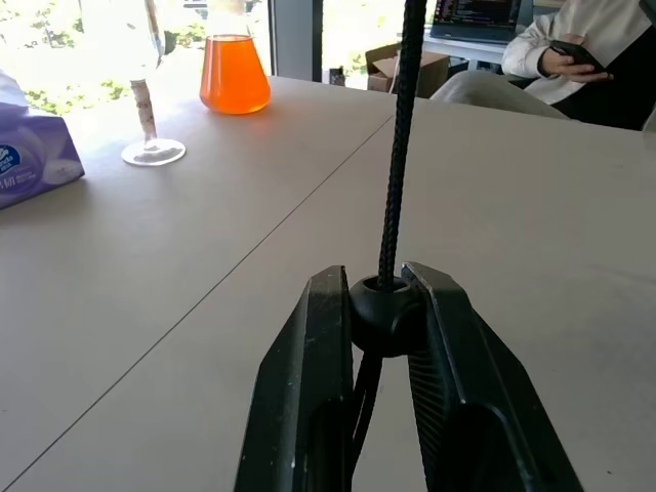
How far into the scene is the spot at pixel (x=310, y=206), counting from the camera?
Around 348mm.
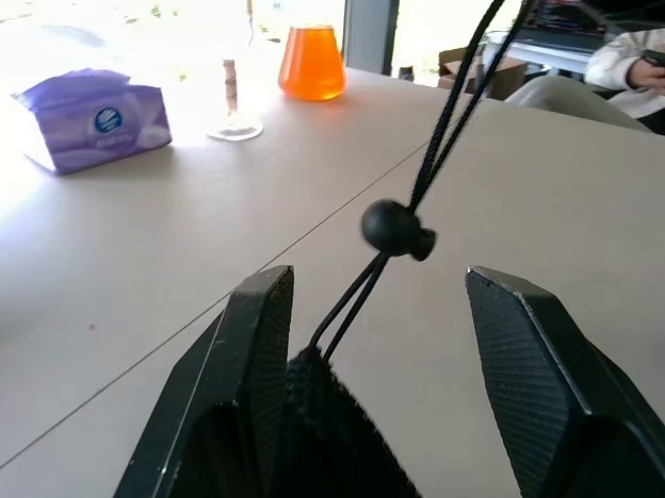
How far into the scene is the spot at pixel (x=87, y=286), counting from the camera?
Around 255mm.
